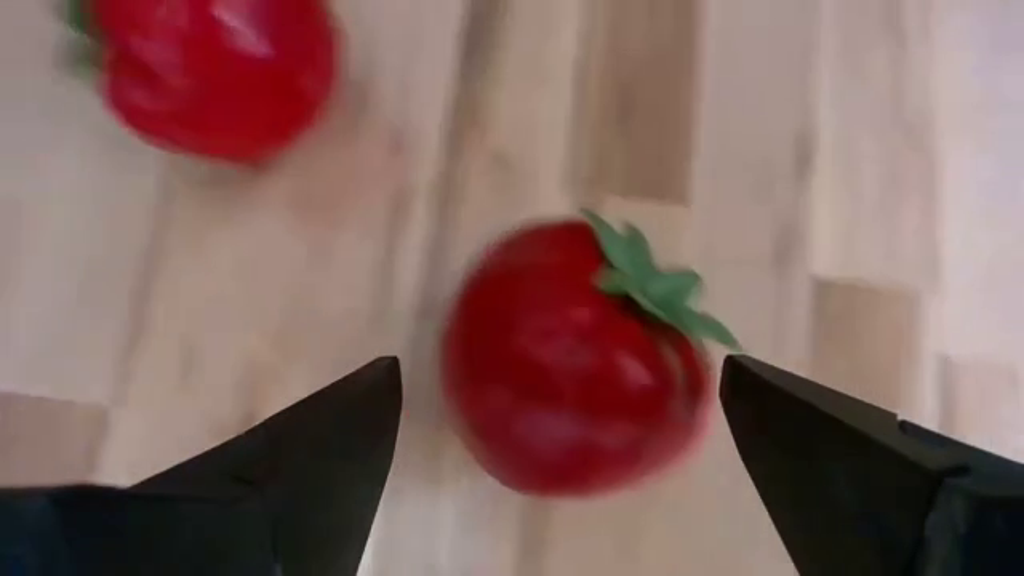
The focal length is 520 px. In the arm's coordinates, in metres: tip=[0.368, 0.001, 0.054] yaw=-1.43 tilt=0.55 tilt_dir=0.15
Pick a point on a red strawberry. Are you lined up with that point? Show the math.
Red strawberry: pixel (573, 380)
Where the gripper would land: (572, 378)
Error right in the picture ≈ 0.001 m
Error up in the picture ≈ 0.000 m
Picture right, in the arm's axes = (cos(yaw), sin(yaw)) = (cos(-1.43), sin(-1.43)) = (0.140, -0.990)
Picture up, in the arm's axes = (-sin(yaw), cos(yaw)) = (0.990, 0.140)
Move = error right · picture right + error up · picture up = 0.001 · (0.140, -0.990) + 0.000 · (0.990, 0.140) = (0.000, -0.001) m
New position = tip + move = (0.368, 0.001) + (0.000, -0.001) = (0.368, 0.000) m
Length of the move = √(0.000² + (-0.001)²) = 0.001 m
Lined up (within 0.02 m)? 0.001 < 0.02, so yes
